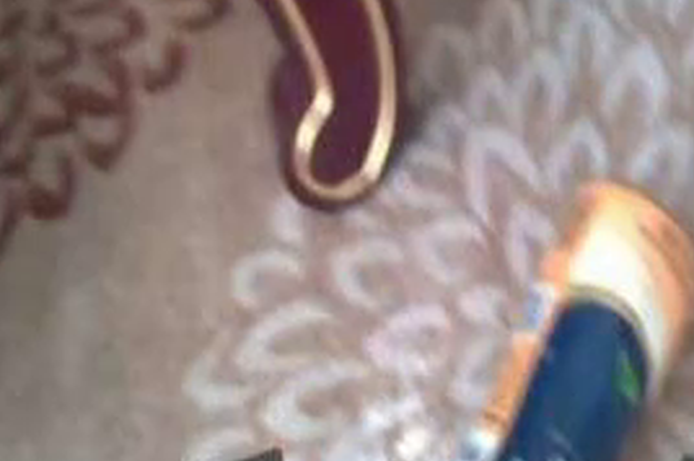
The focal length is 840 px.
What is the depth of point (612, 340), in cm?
33.3
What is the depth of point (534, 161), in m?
0.478
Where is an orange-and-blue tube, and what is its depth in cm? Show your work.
Pixel: (573, 371)
Endpoints: (499, 370), (628, 436)
Size in pixels = sqrt((628 - 499)**2 + (436 - 370)**2) = 145 px
Actual size ~ 5.5 cm
Distance from the camera = focal length * actual size / size in pixels = 840 * 5.5 / 145 = 31.9 cm
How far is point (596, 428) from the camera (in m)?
0.326
